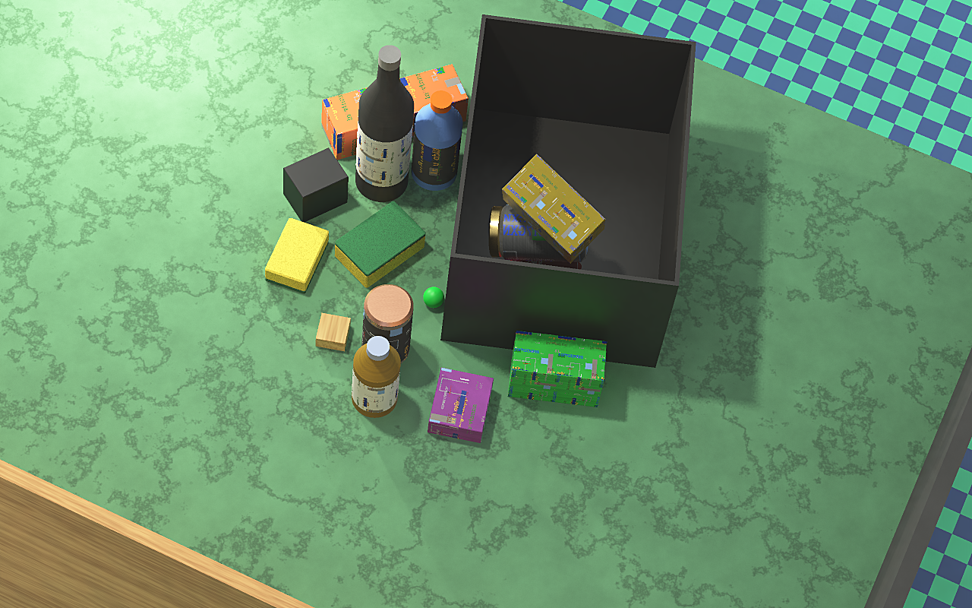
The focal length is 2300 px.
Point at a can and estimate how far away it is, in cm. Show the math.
Pixel: (389, 317)
Edges: (363, 320), (410, 325)
Size in the image = sqrt((410 - 363)^2 + (325 - 320)^2) = 47 px
Real size ≈ 6.4 cm
Depth = focal length * real size / size in the image = 2300 * 6.4 / 47 = 313.2 cm
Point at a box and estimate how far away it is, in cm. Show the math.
Pixel: (553, 208)
Edges: (517, 174), (589, 243)
Size in the image = sqrt((589 - 517)^2 + (243 - 174)^2) = 100 px
Real size ≈ 13.3 cm
Depth = focal length * real size / size in the image = 2300 * 13.3 / 100 = 305.9 cm
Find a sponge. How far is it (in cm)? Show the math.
Pixel: (380, 244)
Edges: (346, 268), (413, 220)
Size in the image = sqrt((413 - 346)^2 + (268 - 220)^2) = 82 px
Real size ≈ 11.7 cm
Depth = focal length * real size / size in the image = 2300 * 11.7 / 82 = 328.2 cm
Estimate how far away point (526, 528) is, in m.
3.049
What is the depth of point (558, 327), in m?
3.123
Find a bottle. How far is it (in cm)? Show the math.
Pixel: (437, 143)
Edges: (414, 138), (460, 142)
Size in the image = sqrt((460 - 414)^2 + (142 - 138)^2) = 46 px
Real size ≈ 6.5 cm
Depth = focal length * real size / size in the image = 2300 * 6.5 / 46 = 325.0 cm
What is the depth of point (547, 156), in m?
3.351
